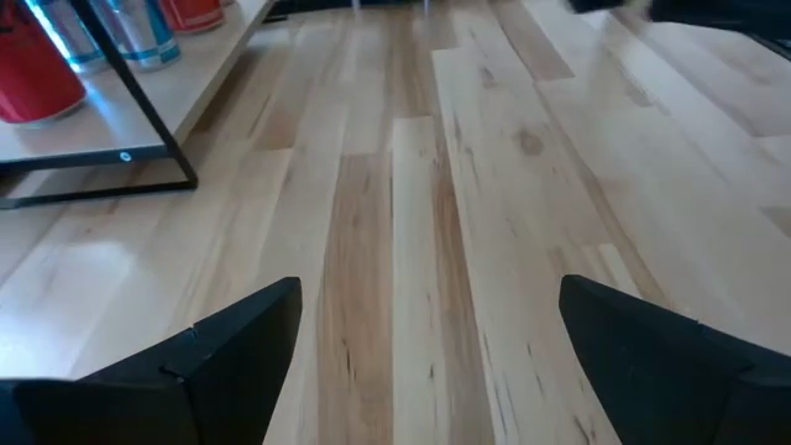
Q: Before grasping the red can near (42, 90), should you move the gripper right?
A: no
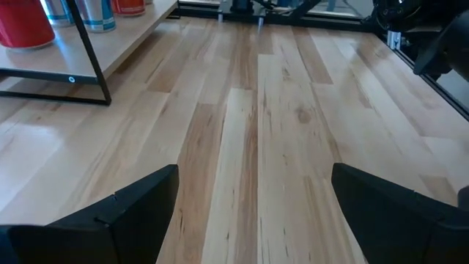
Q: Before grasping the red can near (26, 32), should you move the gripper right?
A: no
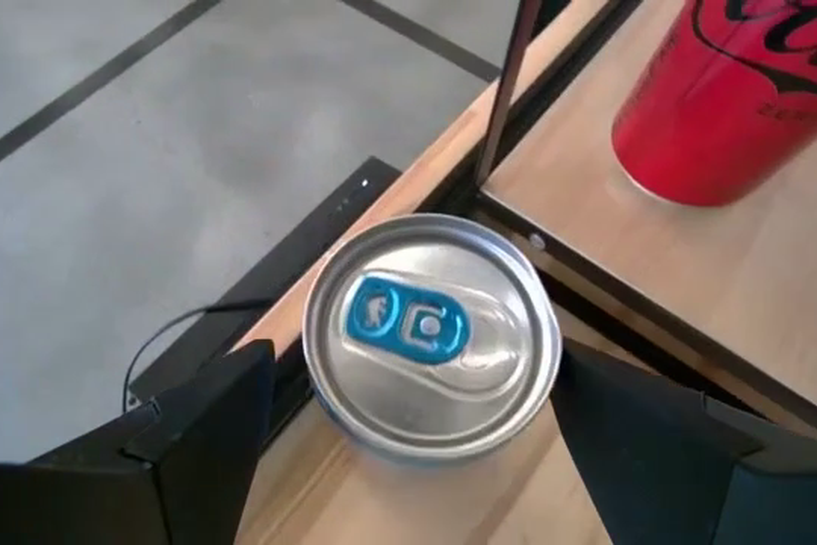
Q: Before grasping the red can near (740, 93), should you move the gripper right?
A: yes
